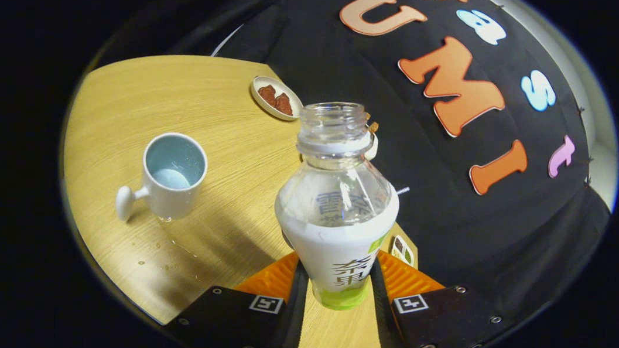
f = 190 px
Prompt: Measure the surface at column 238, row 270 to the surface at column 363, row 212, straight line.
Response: 251 millimeters

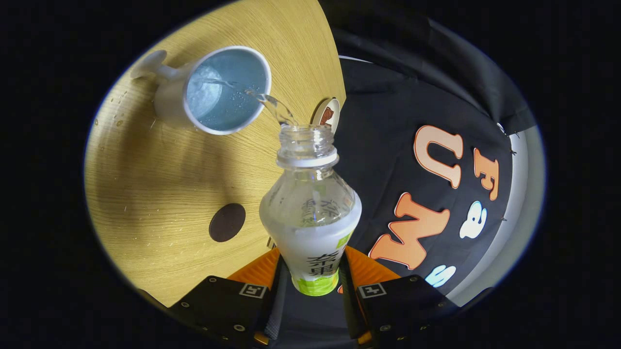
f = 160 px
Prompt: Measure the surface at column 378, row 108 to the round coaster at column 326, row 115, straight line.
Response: 352 millimeters

